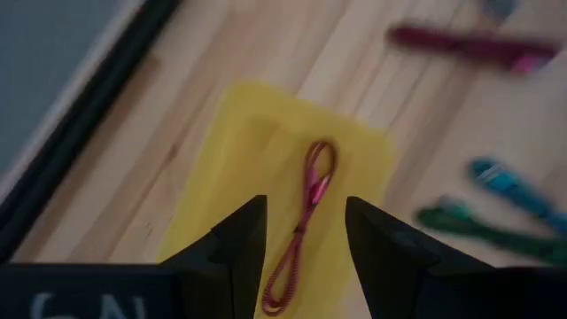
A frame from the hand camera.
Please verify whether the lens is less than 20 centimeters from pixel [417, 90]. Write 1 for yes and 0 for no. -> 0
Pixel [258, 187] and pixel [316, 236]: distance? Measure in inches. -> roughly 2.8 inches
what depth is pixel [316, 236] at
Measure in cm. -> roughly 26.5 centimeters
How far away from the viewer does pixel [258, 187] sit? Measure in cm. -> roughly 26.3 centimeters
